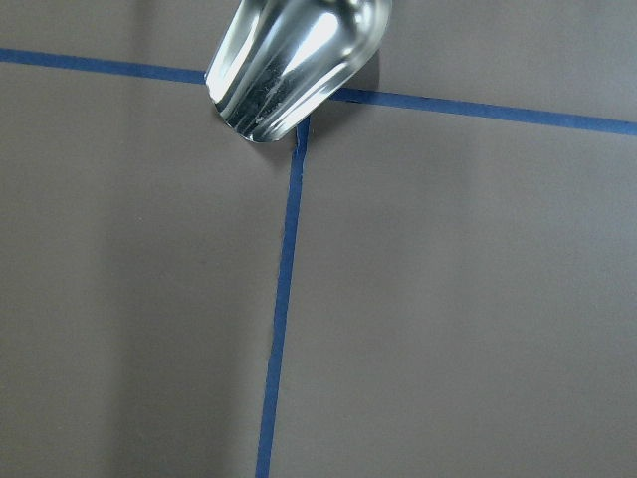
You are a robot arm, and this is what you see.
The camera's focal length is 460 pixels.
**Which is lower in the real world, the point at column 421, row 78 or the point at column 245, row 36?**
The point at column 421, row 78

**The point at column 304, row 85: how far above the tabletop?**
2 centimetres

